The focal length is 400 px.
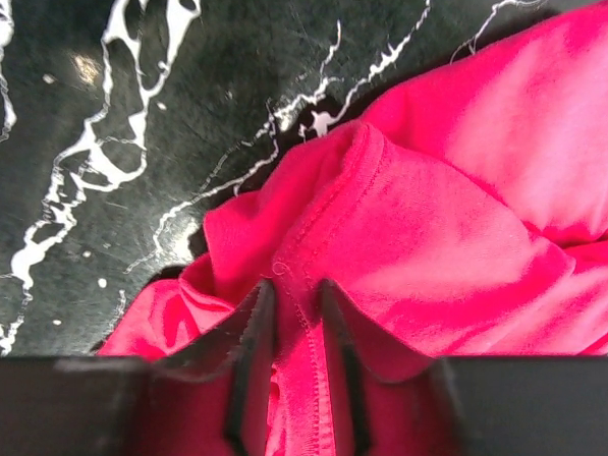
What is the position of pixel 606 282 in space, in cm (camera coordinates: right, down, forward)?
(13.0, 2.3, 17.0)

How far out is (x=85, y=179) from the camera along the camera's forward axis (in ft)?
0.522

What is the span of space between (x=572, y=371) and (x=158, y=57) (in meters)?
0.157

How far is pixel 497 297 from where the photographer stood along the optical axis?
0.516ft

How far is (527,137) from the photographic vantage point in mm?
155

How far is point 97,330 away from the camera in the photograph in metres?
0.186

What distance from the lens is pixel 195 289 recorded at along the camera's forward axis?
0.521 feet

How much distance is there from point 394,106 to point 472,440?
14.4 cm

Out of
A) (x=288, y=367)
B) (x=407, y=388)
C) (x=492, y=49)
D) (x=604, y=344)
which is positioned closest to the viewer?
(x=407, y=388)

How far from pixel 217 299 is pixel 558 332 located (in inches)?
5.69

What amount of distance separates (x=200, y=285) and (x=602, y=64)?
0.176 m

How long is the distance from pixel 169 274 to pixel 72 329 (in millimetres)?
53

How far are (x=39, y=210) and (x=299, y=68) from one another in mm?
120

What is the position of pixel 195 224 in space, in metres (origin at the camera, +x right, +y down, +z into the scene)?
(-0.048, -0.002, 0.175)

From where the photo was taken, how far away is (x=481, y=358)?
3.4 cm

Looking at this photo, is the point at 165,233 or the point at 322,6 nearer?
the point at 322,6

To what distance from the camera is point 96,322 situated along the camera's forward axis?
18.4 centimetres

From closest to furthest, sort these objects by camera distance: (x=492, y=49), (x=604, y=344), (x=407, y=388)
(x=407, y=388)
(x=492, y=49)
(x=604, y=344)

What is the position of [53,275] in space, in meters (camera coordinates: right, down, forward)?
(-0.110, 0.021, 0.172)

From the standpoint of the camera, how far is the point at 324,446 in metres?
0.128

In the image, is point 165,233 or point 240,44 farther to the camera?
point 165,233

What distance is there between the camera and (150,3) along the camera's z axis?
14.1cm

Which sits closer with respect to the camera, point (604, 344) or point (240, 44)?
point (240, 44)
